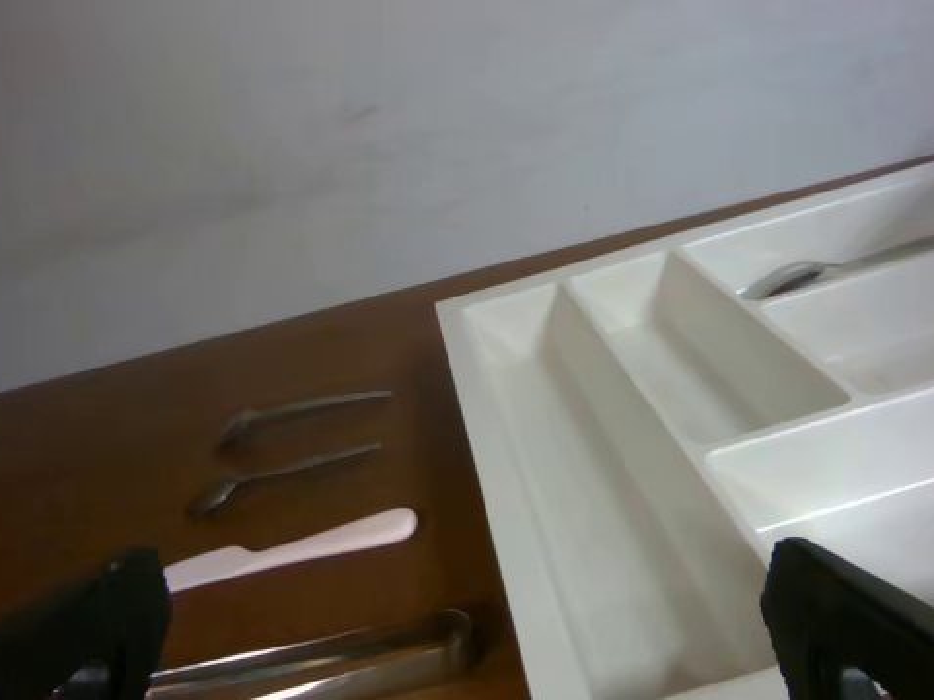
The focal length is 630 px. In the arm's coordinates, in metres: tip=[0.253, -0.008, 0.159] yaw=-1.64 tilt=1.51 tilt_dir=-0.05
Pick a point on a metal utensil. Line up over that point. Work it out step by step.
Metal utensil: pixel (203, 506)
Spot straight below the gripper: below the picture
Offset right in the picture ≈ -0.212 m
Offset up in the picture ≈ 0.229 m
Picture right, in the arm's axes = (cos(yaw), sin(yaw)) = (cos(-1.64), sin(-1.64)) = (-0.069, -0.998)
Picture up, in the arm's axes = (-sin(yaw), cos(yaw)) = (0.998, -0.069)
Move = offset right · picture right + offset up · picture up = -0.212 · (-0.069, -0.998) + 0.229 · (0.998, -0.069) = (0.243, 0.196) m
New position = tip + move = (0.253, -0.008) + (0.243, 0.196) = (0.496, 0.188) m
Length of the move = √(0.243² + 0.196²) = 0.312 m
Lined up to begin with (within 0.02 m)? 0.312 ≥ 0.02, so no
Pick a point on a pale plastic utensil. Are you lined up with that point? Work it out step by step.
Pale plastic utensil: pixel (384, 527)
Spot straight below the gripper: below the picture
Offset right in the picture ≈ -0.087 m
Offset up in the picture ≈ 0.183 m
Picture right, in the arm's axes = (cos(yaw), sin(yaw)) = (cos(-1.64), sin(-1.64)) = (-0.069, -0.998)
Picture up, in the arm's axes = (-sin(yaw), cos(yaw)) = (0.998, -0.069)
Move = offset right · picture right + offset up · picture up = -0.087 · (-0.069, -0.998) + 0.183 · (0.998, -0.069) = (0.189, 0.074) m
New position = tip + move = (0.253, -0.008) + (0.189, 0.074) = (0.442, 0.066) m
Length of the move = √(0.189² + 0.074²) = 0.203 m
Lined up (within 0.02 m)? 0.203 ≥ 0.02, so no
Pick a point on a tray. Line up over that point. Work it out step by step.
Tray: pixel (851, 415)
Spot straight below the gripper: below the picture
Offset right in the picture ≈ 0.141 m
Offset up in the picture ≈ 0.155 m
Picture right, in the arm's axes = (cos(yaw), sin(yaw)) = (cos(-1.64), sin(-1.64)) = (-0.069, -0.998)
Picture up, in the arm's axes = (-sin(yaw), cos(yaw)) = (0.998, -0.069)
Move = offset right · picture right + offset up · picture up = 0.141 · (-0.069, -0.998) + 0.155 · (0.998, -0.069) = (0.145, -0.151) m
New position = tip + move = (0.253, -0.008) + (0.145, -0.151) = (0.398, -0.159) m
Length of the move = √(0.145² + (-0.151)²) = 0.209 m
Lined up to begin with (within 0.02 m)? 0.209 ≥ 0.02, so no
